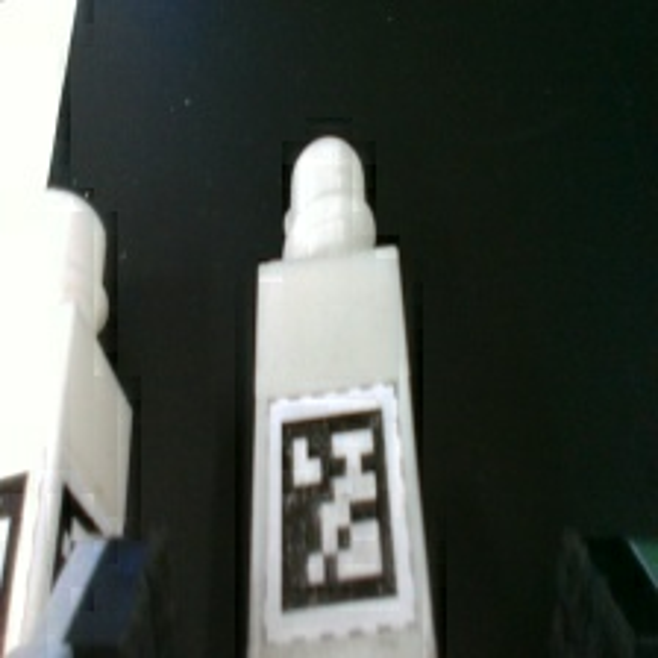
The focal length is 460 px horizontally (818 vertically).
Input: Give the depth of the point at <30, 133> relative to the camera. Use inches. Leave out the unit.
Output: 6.4
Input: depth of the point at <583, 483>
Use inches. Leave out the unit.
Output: 4.4
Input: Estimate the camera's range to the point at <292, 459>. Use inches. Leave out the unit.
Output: 3.2
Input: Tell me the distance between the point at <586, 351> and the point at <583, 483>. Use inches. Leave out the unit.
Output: 0.9
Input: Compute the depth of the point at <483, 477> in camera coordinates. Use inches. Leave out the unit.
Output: 4.5
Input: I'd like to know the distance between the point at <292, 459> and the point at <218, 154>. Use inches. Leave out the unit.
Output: 3.6
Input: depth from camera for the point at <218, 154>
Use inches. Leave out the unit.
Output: 6.0
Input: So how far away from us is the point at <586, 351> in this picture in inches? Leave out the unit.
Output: 4.9
